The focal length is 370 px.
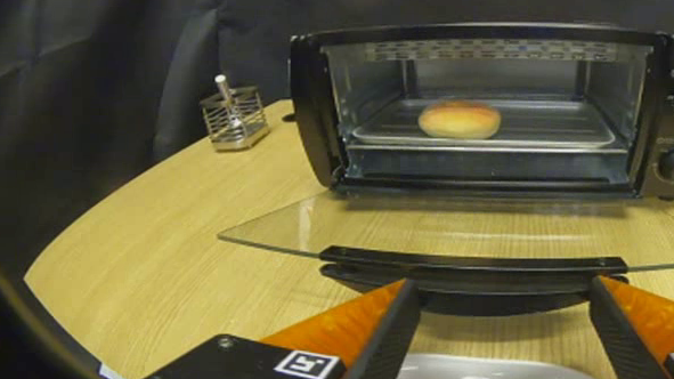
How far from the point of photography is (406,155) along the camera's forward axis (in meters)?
0.359

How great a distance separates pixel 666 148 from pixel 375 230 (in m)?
0.274

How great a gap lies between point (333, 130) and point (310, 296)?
0.582 ft

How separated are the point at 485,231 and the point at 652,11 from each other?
0.764m

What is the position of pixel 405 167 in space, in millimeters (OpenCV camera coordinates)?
(68, -25, 367)

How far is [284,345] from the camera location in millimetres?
111

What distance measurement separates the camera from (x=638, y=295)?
0.098 meters

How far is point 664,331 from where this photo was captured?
0.071 metres

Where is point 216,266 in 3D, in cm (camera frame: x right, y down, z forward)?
(-12.7, 8.5, 35.2)

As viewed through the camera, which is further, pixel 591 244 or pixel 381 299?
pixel 591 244

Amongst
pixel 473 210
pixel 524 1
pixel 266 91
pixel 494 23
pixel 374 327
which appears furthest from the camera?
pixel 266 91

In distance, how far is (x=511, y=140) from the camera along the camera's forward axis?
0.307m

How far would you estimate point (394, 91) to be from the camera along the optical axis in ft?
1.590

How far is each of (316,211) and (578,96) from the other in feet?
1.220

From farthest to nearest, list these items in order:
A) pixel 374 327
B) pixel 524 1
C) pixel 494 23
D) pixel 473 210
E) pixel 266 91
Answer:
pixel 266 91
pixel 524 1
pixel 473 210
pixel 494 23
pixel 374 327

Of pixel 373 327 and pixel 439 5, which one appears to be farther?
pixel 439 5

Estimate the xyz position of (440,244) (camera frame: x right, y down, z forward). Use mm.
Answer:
(87, 55, 310)

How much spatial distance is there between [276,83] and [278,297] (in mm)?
1047

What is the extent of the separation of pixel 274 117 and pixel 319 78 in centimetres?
53.4

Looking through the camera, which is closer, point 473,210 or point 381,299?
point 381,299

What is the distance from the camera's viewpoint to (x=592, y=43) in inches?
8.00

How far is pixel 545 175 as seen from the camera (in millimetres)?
299

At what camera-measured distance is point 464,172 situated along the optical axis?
1.111 ft
